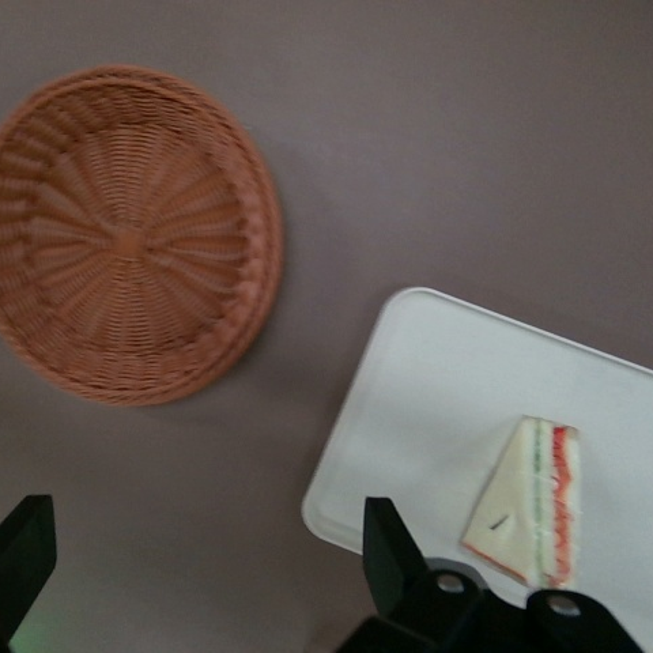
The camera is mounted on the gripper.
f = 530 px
Would the horizontal pixel coordinate of the centre be smaller than that of the sandwich?
Yes
Which direction, right or left, would you tug the sandwich to get it farther from the middle of the image?
Right
